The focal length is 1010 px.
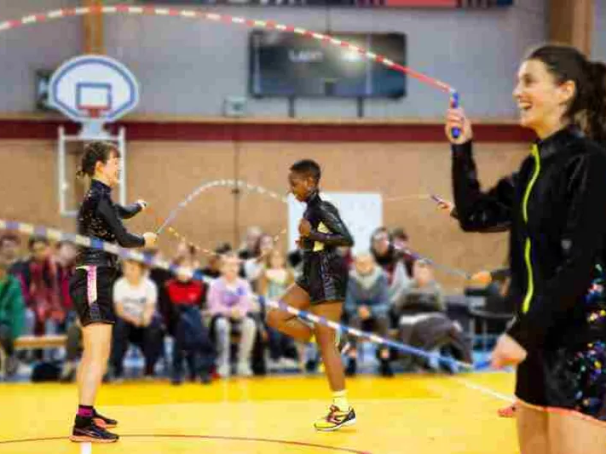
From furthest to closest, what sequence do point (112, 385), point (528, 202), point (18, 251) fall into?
point (18, 251) > point (112, 385) > point (528, 202)

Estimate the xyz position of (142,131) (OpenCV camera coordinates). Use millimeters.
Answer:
(-2639, -1572, 16684)

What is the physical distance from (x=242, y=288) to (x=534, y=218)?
8.10 metres

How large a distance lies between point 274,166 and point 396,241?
14.6 ft

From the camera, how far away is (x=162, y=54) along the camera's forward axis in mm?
16870

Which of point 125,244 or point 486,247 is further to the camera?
point 486,247

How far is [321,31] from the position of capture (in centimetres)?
1692

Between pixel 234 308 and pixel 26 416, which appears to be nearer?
pixel 26 416

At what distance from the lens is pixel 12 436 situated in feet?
23.3

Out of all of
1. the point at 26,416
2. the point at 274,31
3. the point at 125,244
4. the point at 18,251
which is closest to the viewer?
the point at 125,244

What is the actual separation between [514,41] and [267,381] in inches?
373

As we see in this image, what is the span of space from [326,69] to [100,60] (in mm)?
3852

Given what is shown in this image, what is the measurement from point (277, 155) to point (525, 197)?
14153 mm

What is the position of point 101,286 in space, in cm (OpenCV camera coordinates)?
(-131, 39, 658)

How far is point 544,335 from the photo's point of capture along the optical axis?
286 cm

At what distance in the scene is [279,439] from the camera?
6825mm

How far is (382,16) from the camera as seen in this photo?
676 inches

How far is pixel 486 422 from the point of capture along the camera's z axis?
24.9 feet

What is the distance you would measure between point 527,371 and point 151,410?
576 cm

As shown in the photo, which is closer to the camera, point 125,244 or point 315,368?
point 125,244

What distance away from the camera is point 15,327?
10.7 m

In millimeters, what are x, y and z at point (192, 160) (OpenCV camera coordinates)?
(-1849, -1109, 16899)

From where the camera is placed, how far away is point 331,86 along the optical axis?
664 inches
